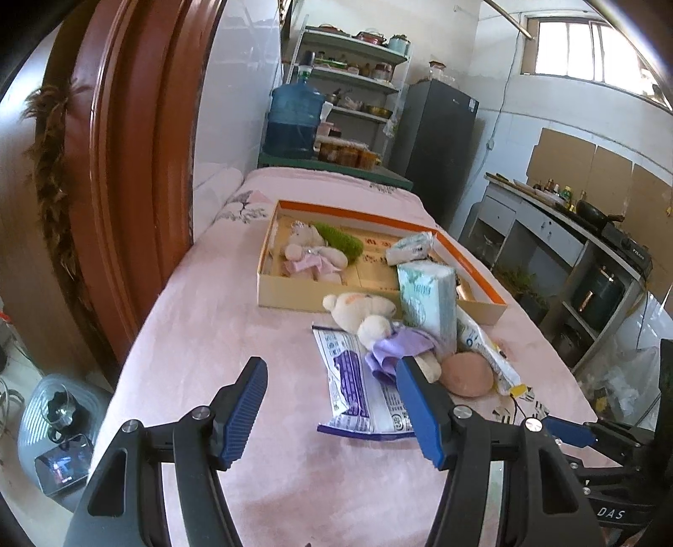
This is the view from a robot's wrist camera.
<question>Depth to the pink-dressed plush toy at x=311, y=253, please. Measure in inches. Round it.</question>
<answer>11 in</answer>
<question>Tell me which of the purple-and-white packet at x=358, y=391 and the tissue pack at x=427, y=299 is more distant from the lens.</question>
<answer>the tissue pack</answer>
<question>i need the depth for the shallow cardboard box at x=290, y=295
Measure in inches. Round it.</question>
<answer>9 in</answer>
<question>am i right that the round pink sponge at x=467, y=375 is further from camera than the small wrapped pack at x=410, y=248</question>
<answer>no</answer>
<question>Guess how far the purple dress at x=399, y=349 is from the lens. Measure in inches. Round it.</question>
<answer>6 in</answer>
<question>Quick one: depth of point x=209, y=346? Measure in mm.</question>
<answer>181 mm</answer>
